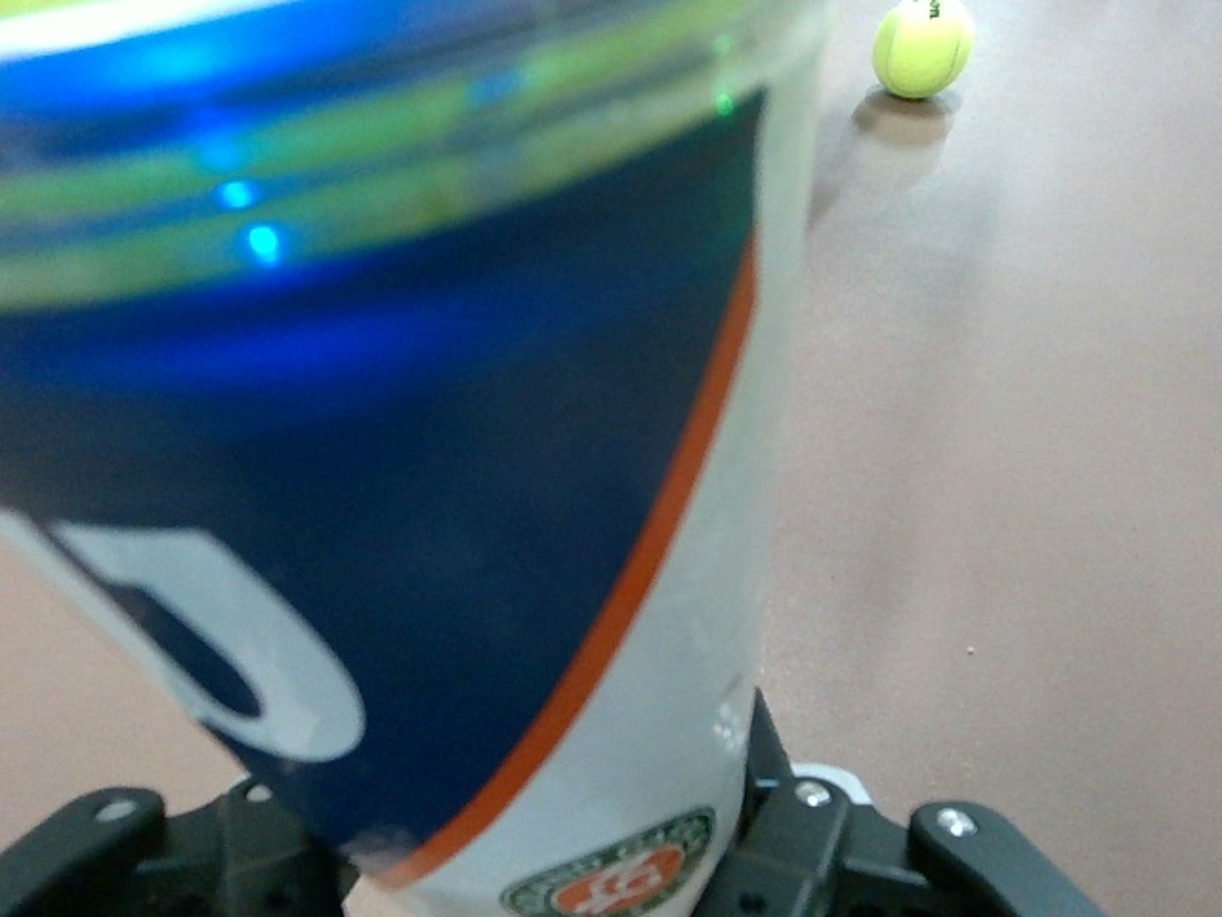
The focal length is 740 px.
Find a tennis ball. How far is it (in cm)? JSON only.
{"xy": [927, 37], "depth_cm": 50.2}
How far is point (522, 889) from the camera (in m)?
0.091
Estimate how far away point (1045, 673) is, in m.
0.232
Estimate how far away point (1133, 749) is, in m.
0.216
